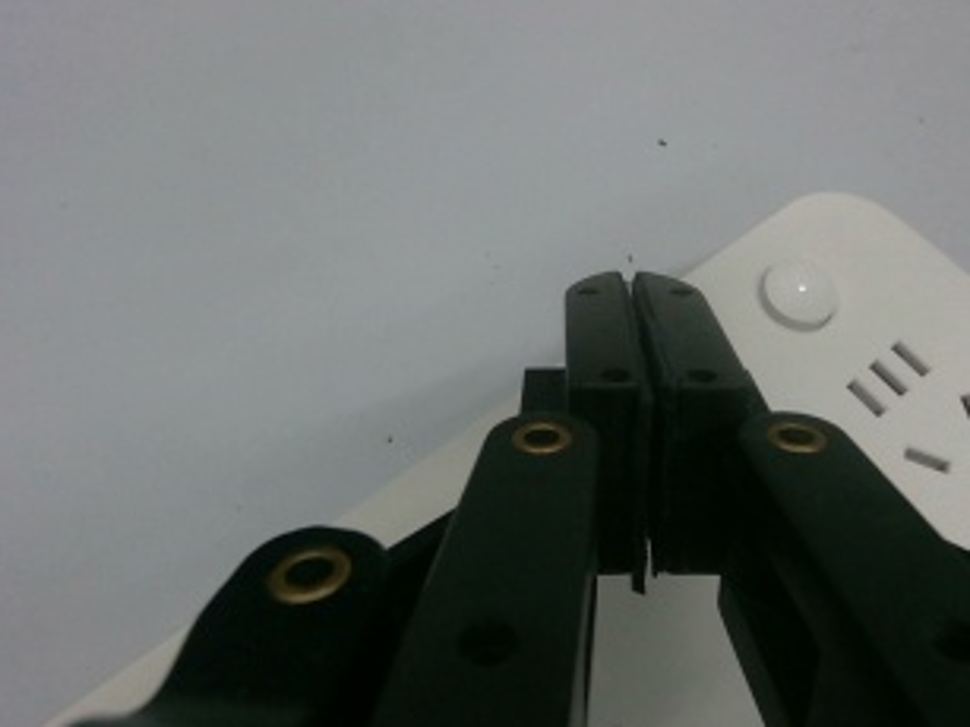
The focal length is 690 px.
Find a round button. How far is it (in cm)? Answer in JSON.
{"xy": [797, 292], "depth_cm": 12.9}
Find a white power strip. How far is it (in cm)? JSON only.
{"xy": [883, 346], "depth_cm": 12.7}
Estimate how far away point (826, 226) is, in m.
0.139
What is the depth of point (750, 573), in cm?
7.5
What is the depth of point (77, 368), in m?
0.154
